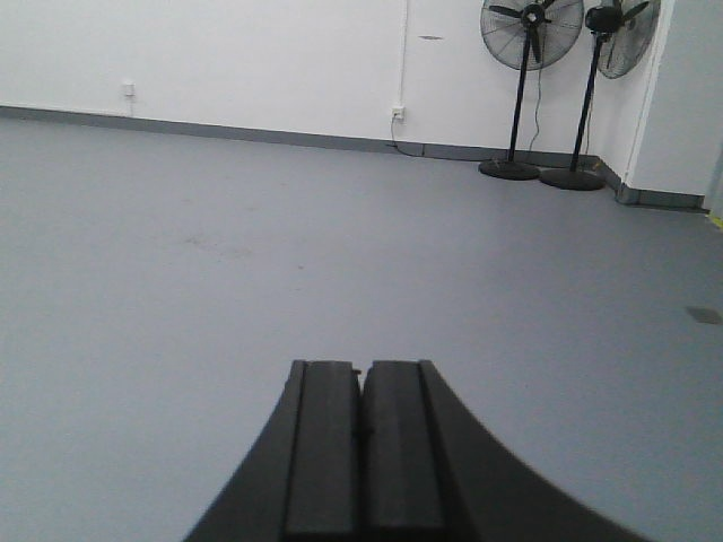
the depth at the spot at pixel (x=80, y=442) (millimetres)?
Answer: 1369 millimetres.
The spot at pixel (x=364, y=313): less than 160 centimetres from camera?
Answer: No.
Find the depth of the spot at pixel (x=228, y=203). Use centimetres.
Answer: 302.3 centimetres.
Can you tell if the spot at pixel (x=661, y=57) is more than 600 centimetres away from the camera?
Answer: No.
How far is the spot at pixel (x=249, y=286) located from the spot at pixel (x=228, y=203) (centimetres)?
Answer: 98.5 centimetres.
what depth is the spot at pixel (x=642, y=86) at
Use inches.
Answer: 126.1 inches.
